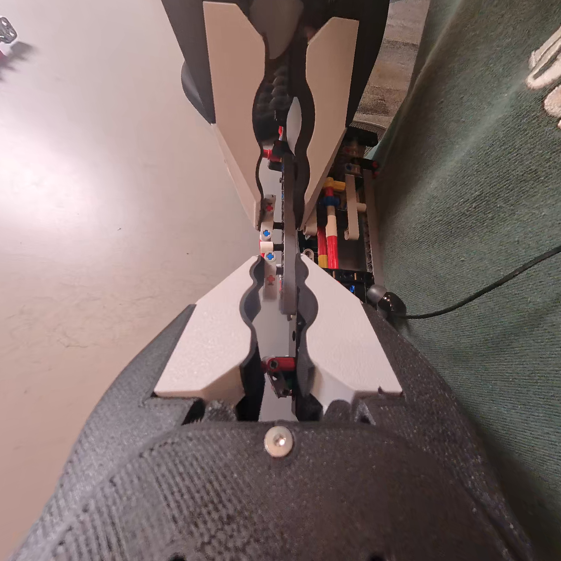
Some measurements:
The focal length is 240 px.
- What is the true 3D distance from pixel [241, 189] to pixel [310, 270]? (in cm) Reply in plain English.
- About 6.6 centimetres apart.
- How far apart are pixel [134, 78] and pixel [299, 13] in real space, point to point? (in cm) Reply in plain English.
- They're about 22.6 centimetres apart.
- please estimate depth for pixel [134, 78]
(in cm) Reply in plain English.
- It's 24.6 centimetres away.
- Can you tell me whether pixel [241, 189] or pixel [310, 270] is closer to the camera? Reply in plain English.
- The closer one is pixel [310, 270].
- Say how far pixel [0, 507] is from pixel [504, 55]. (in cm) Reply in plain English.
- Around 32.1 centimetres.
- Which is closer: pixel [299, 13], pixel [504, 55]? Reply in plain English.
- Pixel [504, 55] is nearer.
